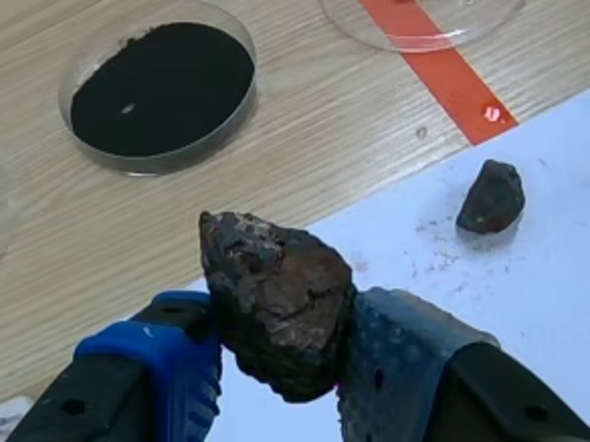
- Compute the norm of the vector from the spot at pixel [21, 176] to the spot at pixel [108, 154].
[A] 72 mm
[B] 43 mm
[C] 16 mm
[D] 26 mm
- [B]
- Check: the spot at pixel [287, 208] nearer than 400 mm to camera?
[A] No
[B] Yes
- [B]
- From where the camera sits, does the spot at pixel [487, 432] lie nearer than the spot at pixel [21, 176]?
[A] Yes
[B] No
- [A]
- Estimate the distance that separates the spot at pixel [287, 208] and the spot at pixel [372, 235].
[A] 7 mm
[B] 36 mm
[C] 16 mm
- [B]
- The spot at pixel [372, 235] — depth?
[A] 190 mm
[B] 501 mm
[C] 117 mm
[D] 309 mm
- [D]
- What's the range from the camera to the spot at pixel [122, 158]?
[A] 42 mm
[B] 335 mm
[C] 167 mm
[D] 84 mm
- [B]
